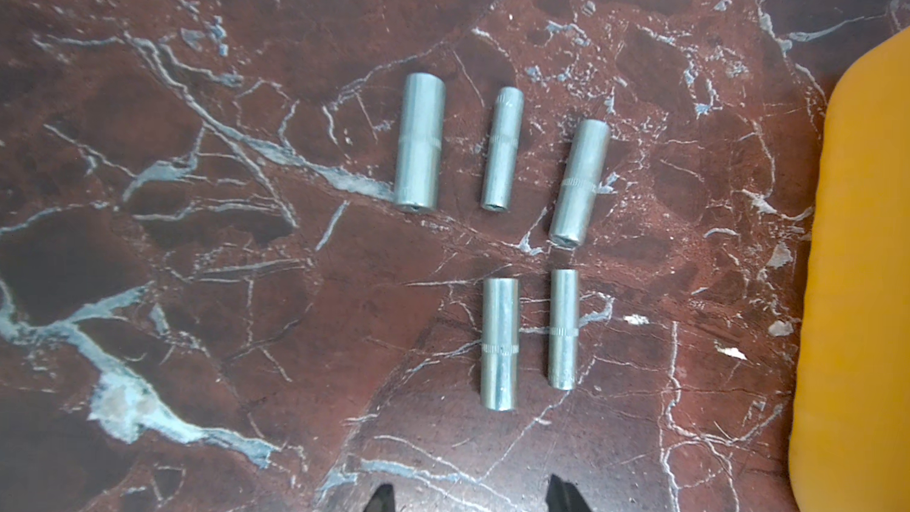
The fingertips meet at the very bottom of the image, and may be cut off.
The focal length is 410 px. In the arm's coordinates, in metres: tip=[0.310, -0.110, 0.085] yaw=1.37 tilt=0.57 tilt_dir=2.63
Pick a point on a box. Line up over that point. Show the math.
Box: pixel (901, 284)
Going straight down, the gripper lands at: (440, 416)
Error right in the image ~ 0.158 m
Error up in the image ~ 0.049 m
Image right, in the arm's axes = (cos(yaw), sin(yaw)) = (cos(1.37), sin(1.37)) = (0.199, 0.980)
Image up, in the arm's axes = (-sin(yaw), cos(yaw)) = (-0.980, 0.199)
Move = error right * image right + error up * image up = 0.158 * (0.199, 0.980) + 0.049 * (-0.980, 0.199) = (-0.017, 0.165) m
New position = tip + move = (0.310, -0.110) + (-0.017, 0.165) = (0.293, 0.055) m
Distance to move = sqrt((-0.017)**2 + 0.165**2) = 0.166 m
Lined up to begin with (within 0.02 m)? 0.166 >= 0.02, so no
